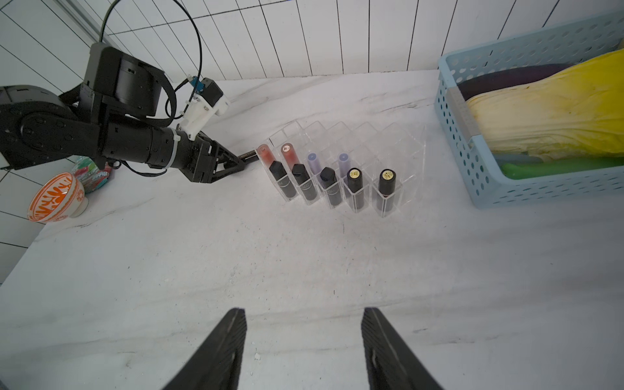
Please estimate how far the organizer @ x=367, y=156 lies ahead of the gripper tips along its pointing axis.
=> 12 in
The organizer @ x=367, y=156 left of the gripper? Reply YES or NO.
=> NO
